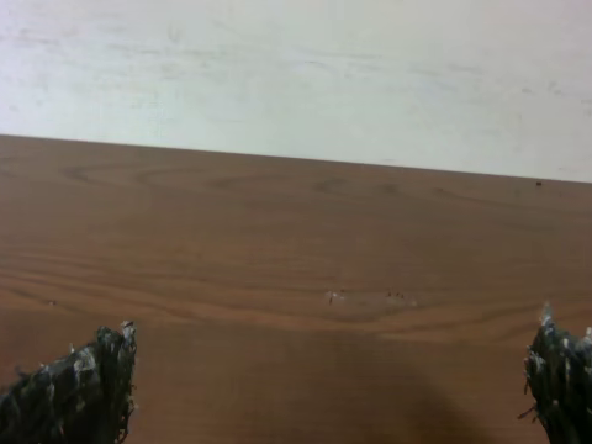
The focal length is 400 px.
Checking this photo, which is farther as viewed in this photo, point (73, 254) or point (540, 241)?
point (540, 241)

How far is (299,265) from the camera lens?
39.3 cm

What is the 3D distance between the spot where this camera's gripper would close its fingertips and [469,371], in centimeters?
24.7

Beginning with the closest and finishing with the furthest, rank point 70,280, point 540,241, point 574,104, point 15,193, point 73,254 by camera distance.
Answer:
1. point 70,280
2. point 73,254
3. point 540,241
4. point 15,193
5. point 574,104

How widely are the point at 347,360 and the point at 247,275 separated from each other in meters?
0.128

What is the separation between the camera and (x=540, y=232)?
1.532 ft

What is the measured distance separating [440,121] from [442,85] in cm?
5.0

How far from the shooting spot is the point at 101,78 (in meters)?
0.582

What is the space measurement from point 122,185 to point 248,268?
232 millimetres

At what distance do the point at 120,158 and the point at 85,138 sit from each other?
9.0 cm

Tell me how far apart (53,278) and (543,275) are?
468mm

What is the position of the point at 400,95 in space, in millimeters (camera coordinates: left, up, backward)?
(-148, 178, -554)

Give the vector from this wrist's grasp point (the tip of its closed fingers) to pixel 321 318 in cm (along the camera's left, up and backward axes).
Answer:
(-1.6, -4.6, -23.9)

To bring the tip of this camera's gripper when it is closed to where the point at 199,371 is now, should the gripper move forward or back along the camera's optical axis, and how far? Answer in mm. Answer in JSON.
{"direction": "forward", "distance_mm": 193}

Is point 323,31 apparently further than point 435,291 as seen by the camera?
Yes

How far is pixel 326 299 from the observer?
35.5 centimetres

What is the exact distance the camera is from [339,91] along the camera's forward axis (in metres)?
0.559

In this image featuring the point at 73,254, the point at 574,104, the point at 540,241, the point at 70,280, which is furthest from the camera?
the point at 574,104

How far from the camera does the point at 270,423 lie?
0.256 m

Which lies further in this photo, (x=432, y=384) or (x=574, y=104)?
(x=574, y=104)

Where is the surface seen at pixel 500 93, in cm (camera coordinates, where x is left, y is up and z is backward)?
(-28.6, 18.0, -54.0)

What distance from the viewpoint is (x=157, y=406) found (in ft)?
0.867

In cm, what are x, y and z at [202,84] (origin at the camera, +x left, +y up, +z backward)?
(13.1, 19.5, -57.3)

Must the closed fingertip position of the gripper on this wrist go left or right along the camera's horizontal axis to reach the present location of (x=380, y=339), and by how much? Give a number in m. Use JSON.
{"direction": "right", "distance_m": 0.062}

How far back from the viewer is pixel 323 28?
0.522m

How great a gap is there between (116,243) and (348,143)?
0.345 metres

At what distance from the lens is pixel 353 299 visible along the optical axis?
356 millimetres
